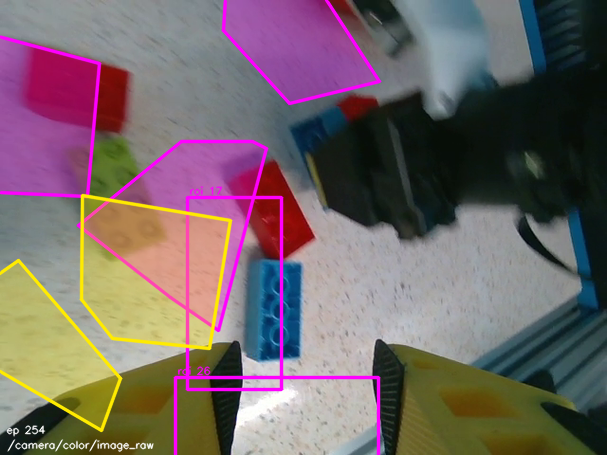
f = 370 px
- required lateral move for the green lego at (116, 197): Left.
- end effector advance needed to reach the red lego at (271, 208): 16.1 centimetres.
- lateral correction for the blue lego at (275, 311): Left.
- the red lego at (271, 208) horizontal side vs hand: Left.
